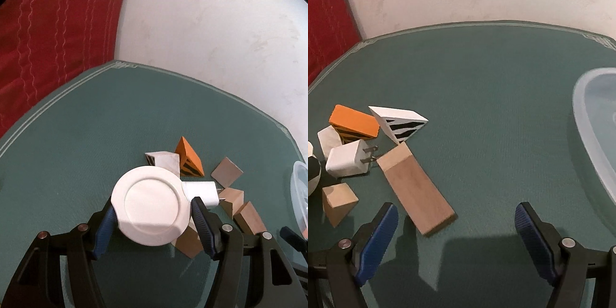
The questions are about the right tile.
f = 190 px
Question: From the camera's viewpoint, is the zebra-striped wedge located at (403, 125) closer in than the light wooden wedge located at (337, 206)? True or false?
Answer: False.

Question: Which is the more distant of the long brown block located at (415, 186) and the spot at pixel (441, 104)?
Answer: I'd go with the spot at pixel (441, 104).

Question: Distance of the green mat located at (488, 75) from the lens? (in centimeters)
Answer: 22.9 cm.

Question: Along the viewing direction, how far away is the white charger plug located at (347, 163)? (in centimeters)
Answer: Estimated at 14.7 cm.

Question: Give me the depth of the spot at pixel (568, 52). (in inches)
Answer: That's 10.1 in.

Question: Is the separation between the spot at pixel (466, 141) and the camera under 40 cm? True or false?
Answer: True.

